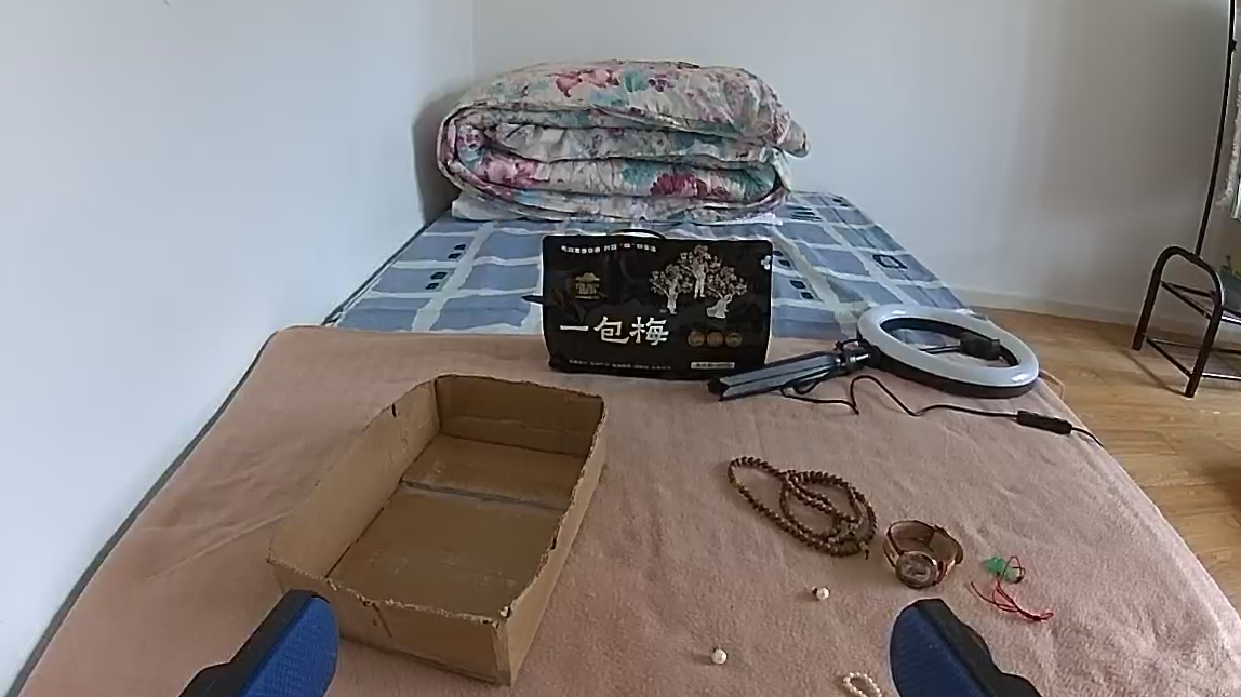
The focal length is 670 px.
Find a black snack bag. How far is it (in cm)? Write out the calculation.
Pixel: (639, 305)
Endpoints: (542, 299), (770, 311)
Size in pixels = sqrt((770 - 542)^2 + (311 - 299)^2) = 228 px
Real size ≈ 23.7 cm
Distance = focal length * real size / size in pixels = 670 * 23.7 / 228 = 69.6 cm
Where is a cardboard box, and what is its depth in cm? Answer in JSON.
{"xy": [435, 535], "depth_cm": 48.0}
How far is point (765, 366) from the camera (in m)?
0.69
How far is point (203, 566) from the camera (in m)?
0.43
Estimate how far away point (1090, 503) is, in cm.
51.4
